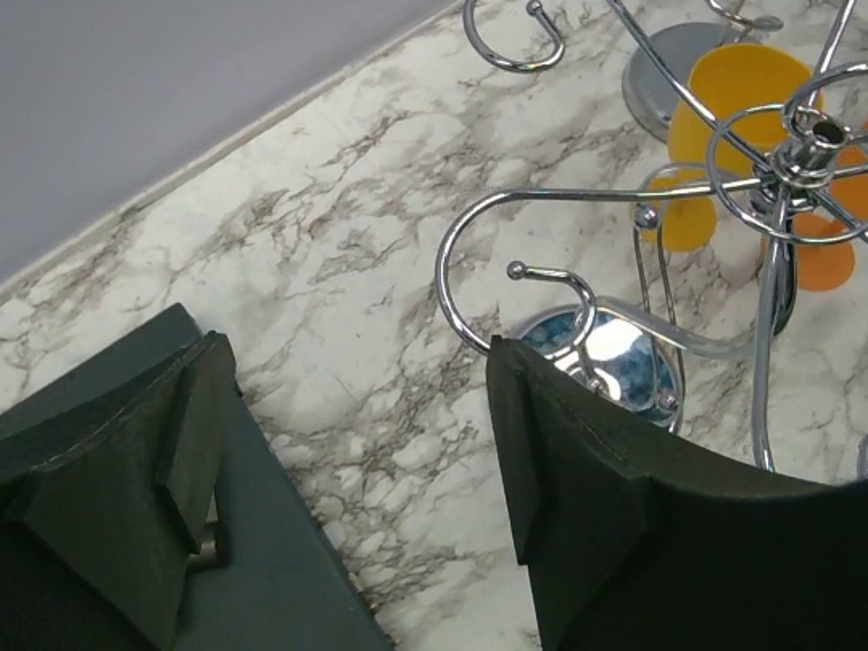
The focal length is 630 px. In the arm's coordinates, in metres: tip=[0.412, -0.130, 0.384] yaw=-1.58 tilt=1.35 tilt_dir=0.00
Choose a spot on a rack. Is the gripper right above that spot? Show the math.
Rack: at (788, 184)
Spot straight below the gripper: (409, 521)
Offset right in the image ≈ 0.136 m
Offset up in the image ≈ 0.067 m
Image right, in the arm's axes = (cos(yaw), sin(yaw)) = (cos(-1.58), sin(-1.58)) = (-0.009, -1.000)
Image up, in the arm's axes = (-sin(yaw), cos(yaw)) = (1.000, -0.009)
Move = offset right × image right + offset up × image up = 0.136 × (-0.009, -1.000) + 0.067 × (1.000, -0.009) = (0.066, -0.137) m
New position = tip + move = (0.412, -0.130) + (0.066, -0.137) = (0.478, -0.267) m
Length of the move = √(0.066² + (-0.137)²) = 0.152 m
Lined up (within 0.02 m)? 0.152 ≥ 0.02, so no
